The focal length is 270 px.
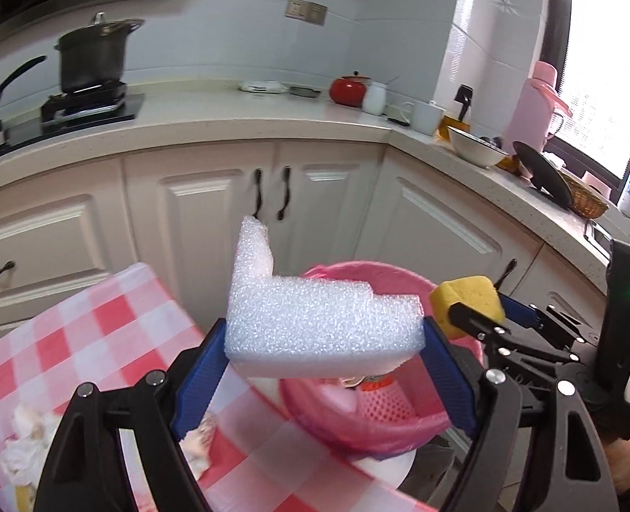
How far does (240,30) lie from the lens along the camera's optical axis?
27.94 inches

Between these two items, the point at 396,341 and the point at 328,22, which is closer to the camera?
the point at 396,341

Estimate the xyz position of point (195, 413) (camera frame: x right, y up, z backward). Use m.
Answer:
(-0.039, -0.050, -0.071)

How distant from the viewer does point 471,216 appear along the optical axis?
0.49m

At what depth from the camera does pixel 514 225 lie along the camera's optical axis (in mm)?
413

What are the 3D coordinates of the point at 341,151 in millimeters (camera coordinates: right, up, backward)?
(60, 239, -592)

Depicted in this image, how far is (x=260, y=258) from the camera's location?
127 mm

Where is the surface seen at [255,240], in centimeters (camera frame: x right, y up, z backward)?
(-3.0, 0.7, -13.5)

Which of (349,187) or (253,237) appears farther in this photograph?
(349,187)

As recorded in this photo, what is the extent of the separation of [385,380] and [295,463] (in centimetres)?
20.5

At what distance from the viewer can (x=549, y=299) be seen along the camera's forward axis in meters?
0.37

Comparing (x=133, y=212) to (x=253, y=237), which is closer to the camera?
(x=253, y=237)

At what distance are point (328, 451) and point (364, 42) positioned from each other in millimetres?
1255

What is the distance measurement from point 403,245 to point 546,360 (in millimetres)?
579

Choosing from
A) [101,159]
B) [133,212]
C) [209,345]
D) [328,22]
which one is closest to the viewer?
[209,345]

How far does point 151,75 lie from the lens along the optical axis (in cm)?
65.7

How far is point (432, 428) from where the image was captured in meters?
0.19

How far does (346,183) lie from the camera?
0.67 metres

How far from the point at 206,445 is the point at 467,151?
2.046 ft

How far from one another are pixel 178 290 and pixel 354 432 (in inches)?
21.00

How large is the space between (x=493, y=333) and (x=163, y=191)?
51.7cm

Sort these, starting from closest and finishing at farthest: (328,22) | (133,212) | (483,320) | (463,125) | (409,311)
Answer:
(409,311)
(483,320)
(133,212)
(463,125)
(328,22)

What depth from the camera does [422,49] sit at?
660 mm
